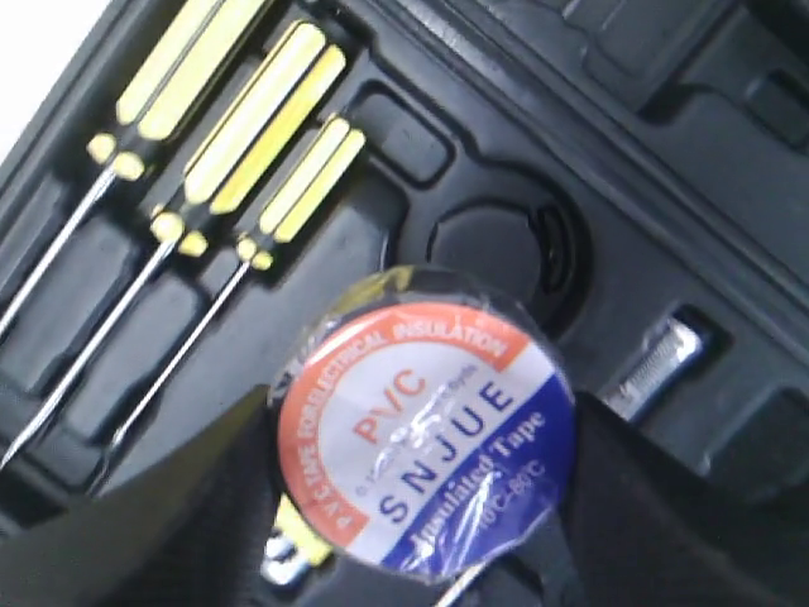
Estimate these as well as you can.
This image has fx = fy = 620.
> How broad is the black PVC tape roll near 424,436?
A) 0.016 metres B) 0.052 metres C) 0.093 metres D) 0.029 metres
B
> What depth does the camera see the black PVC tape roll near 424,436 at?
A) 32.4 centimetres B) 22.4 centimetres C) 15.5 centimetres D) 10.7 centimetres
D
